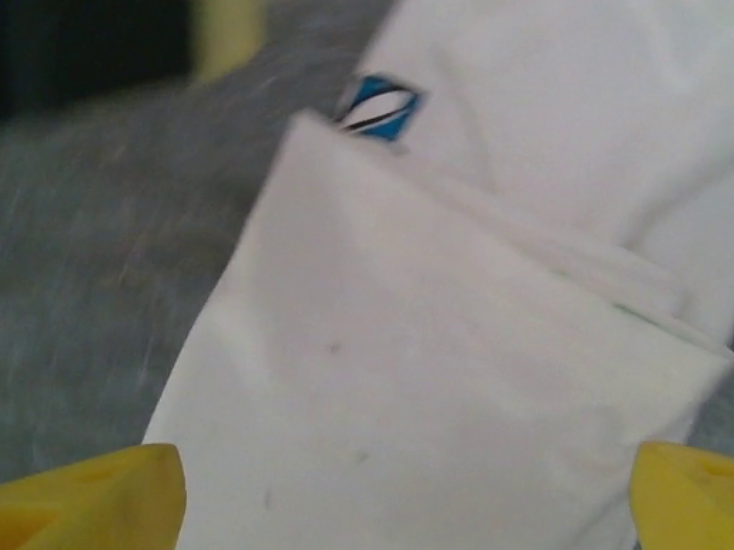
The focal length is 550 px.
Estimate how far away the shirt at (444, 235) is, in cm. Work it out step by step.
Actual size ≈ 18.2 cm
Opposite edges: (277, 156), (728, 371)
Size in pixels = √((728 - 277)² + (371 - 156)²) = 500 px
Depth = focal length × actual size / size in pixels = 550 × 18.2 / 500 = 20.0 cm
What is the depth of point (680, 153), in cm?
21.1
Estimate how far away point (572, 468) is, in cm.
19.3
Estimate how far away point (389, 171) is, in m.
0.218
